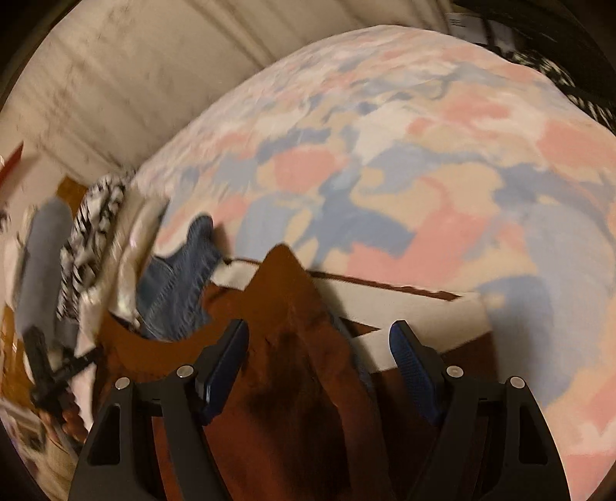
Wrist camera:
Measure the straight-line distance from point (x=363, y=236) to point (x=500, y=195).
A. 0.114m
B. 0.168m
A. 0.114m
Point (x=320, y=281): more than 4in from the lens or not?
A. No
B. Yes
B. Yes
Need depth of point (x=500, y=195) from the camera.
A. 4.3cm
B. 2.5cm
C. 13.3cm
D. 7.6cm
C. 13.3cm
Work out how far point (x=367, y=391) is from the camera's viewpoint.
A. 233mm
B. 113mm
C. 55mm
B. 113mm
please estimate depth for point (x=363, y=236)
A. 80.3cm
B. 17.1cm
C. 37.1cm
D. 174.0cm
B. 17.1cm
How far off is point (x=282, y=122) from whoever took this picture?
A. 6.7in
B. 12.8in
B. 12.8in
